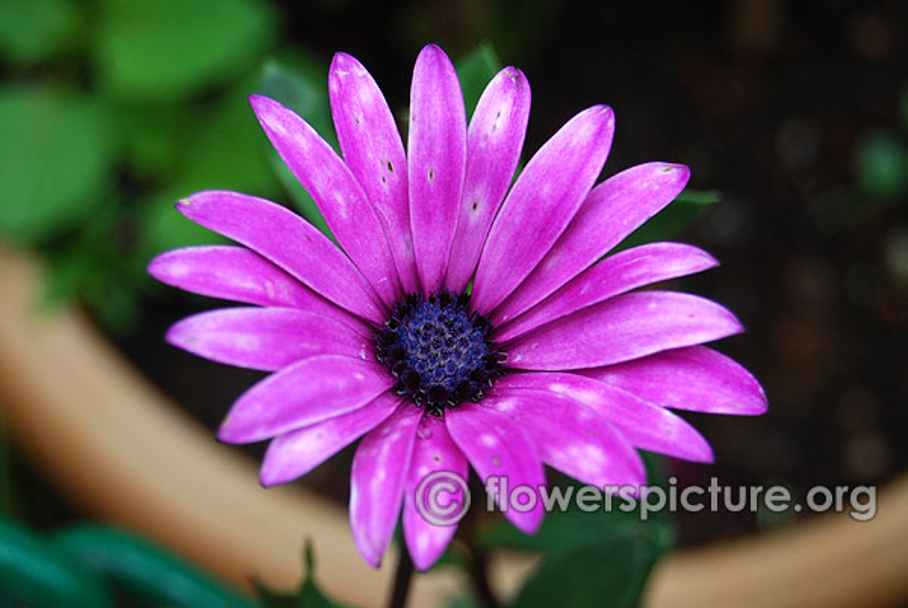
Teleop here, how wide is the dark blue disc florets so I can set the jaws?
1.3 centimeters
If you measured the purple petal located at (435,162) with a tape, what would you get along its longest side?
2.4 centimeters
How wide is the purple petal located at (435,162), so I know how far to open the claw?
0.5 centimeters
